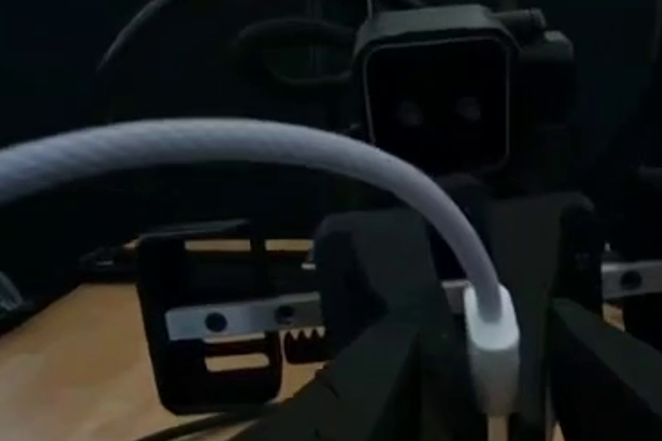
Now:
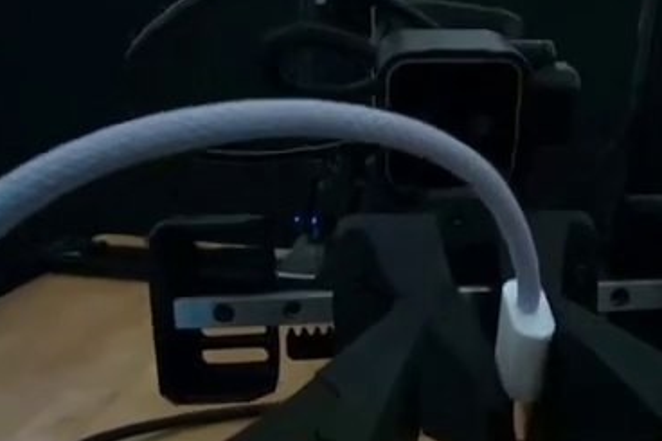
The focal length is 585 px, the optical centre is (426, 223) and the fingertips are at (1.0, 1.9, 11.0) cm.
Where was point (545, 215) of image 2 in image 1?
[540, 201]
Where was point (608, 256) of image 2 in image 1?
[621, 235]
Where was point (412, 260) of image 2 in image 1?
[393, 258]
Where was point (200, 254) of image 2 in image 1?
[190, 264]
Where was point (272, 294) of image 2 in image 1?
[262, 300]
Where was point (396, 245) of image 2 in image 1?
[377, 244]
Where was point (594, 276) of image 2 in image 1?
[597, 262]
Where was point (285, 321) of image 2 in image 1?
[279, 326]
